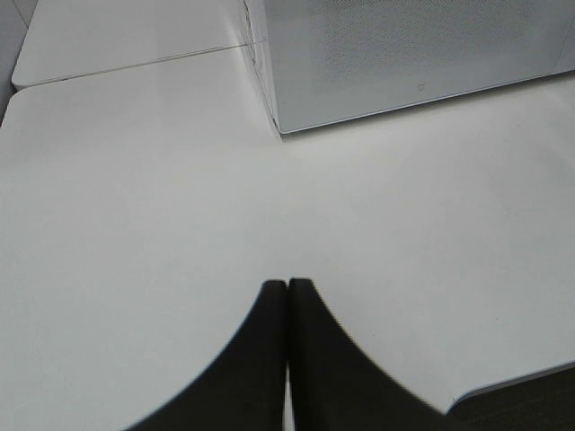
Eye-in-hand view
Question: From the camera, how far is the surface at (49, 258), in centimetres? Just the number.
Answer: 46.0

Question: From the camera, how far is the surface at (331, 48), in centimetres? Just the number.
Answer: 45.6

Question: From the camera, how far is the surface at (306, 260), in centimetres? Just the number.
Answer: 42.7

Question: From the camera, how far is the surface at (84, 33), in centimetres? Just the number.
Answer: 78.8

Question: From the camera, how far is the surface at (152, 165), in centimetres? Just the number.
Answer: 54.1

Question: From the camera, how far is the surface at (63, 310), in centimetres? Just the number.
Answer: 41.6

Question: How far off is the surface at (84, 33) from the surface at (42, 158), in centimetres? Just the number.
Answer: 32.6

